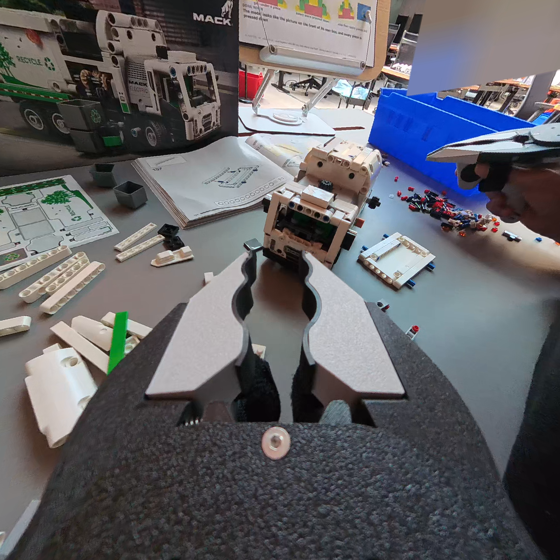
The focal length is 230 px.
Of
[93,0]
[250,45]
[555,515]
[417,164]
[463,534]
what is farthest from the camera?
[417,164]

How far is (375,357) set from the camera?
73mm

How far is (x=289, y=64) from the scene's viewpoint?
42.2 centimetres

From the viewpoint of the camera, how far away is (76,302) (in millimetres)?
189

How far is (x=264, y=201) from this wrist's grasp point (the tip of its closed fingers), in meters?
0.08

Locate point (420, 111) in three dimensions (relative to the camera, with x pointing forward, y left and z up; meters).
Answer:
(0.448, -0.267, 0.321)

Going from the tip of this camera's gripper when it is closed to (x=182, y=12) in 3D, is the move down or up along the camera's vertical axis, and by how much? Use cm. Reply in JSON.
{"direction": "up", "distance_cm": 31.0}

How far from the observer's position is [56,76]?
10.12 inches

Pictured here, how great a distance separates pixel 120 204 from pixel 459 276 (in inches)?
16.22

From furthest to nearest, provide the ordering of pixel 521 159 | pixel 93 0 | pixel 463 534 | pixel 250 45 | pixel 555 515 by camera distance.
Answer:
pixel 250 45 > pixel 521 159 > pixel 93 0 > pixel 555 515 > pixel 463 534

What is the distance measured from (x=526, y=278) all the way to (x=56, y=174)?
0.61 meters

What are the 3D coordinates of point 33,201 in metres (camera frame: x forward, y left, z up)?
(0.260, 0.272, 0.087)

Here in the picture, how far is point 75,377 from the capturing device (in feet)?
0.48

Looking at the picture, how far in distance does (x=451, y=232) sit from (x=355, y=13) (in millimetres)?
455

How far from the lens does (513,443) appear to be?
6.52 inches

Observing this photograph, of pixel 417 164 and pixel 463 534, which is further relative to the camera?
pixel 417 164

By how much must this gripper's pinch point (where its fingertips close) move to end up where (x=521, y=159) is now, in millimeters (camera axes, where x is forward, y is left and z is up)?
(125, -286, 129)

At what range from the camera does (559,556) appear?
13.6cm

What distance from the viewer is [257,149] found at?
16.44 inches

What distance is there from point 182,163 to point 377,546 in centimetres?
42.1

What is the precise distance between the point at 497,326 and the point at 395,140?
0.45 m

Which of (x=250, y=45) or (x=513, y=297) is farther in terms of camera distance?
(x=250, y=45)

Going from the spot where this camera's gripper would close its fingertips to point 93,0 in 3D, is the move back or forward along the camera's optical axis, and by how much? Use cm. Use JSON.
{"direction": "forward", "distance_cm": 8.8}

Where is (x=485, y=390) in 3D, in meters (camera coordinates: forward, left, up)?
(0.189, -0.165, -0.089)

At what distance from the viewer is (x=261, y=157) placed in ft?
1.23

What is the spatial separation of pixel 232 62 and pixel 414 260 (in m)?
0.39

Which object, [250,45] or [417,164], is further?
[417,164]
